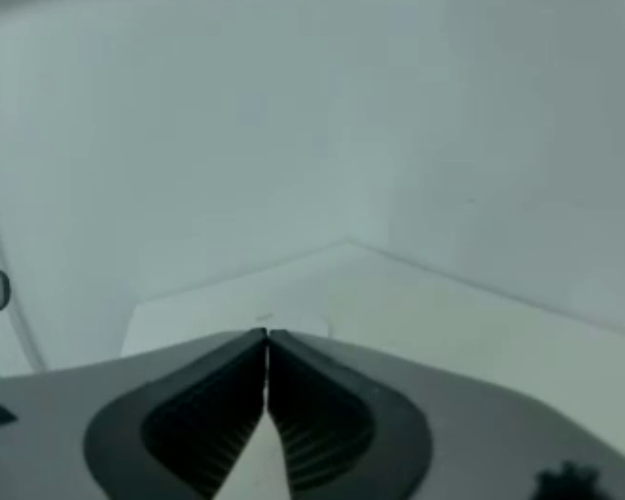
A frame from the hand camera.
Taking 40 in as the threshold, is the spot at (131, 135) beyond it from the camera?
nope
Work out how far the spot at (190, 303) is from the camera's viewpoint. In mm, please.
616
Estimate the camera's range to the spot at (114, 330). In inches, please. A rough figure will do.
25
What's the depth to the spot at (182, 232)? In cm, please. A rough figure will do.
66
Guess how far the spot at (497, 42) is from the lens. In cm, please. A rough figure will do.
31
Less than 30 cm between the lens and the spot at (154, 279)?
nope
